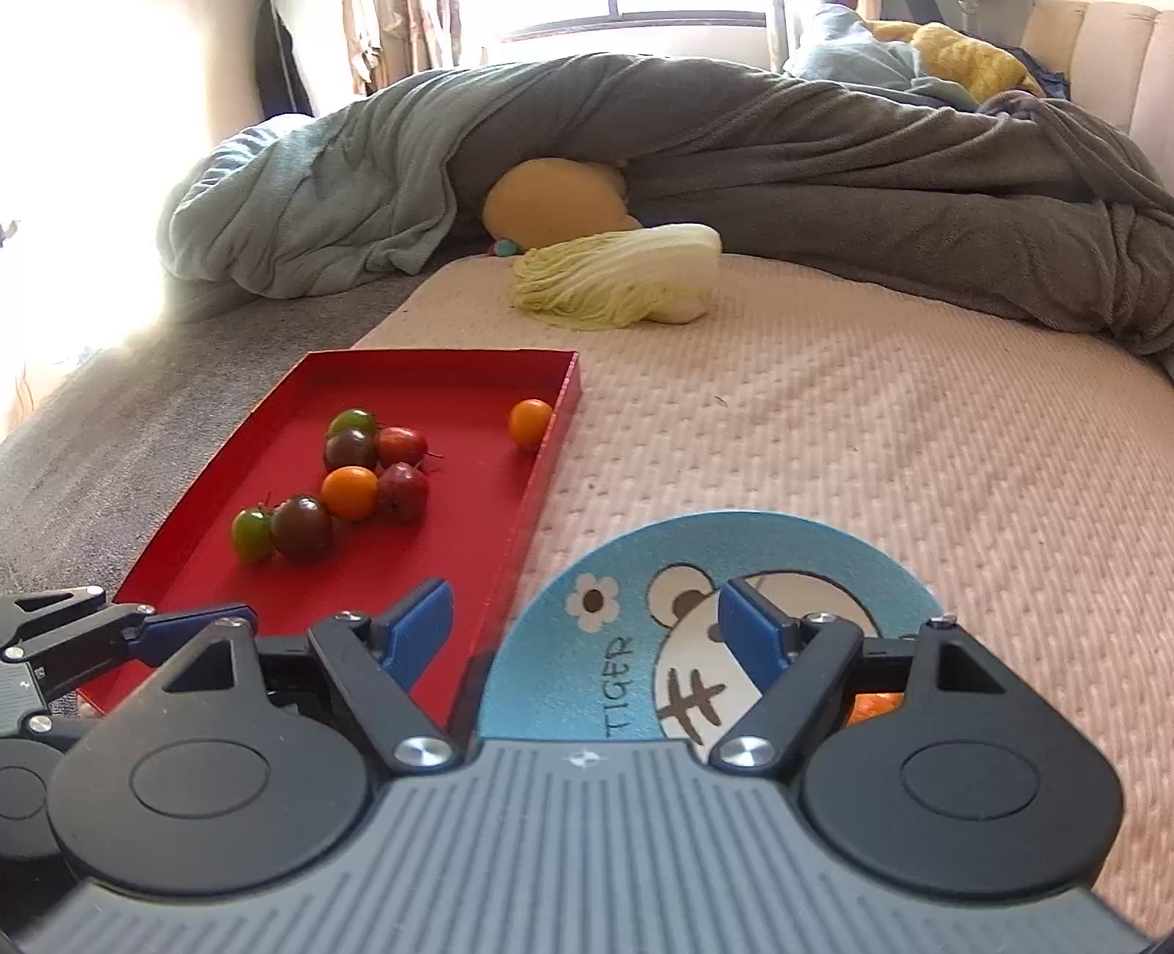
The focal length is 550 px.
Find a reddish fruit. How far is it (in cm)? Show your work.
Pixel: (401, 485)
Endpoints: (403, 463), (403, 522)
Apparent span = 522 - 463 = 59 px
Real span ≈ 3.4 cm
Depth = focal length · real span / apparent span = 550 · 3.4 / 59 = 31.7 cm
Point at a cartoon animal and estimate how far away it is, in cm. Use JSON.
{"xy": [703, 690], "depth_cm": 22.1}
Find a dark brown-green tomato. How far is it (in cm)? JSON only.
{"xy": [299, 525], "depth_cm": 28.3}
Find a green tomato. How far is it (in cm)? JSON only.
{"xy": [250, 534], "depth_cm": 28.5}
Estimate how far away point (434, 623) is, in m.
0.115
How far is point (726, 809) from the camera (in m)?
0.046
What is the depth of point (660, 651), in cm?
23.9
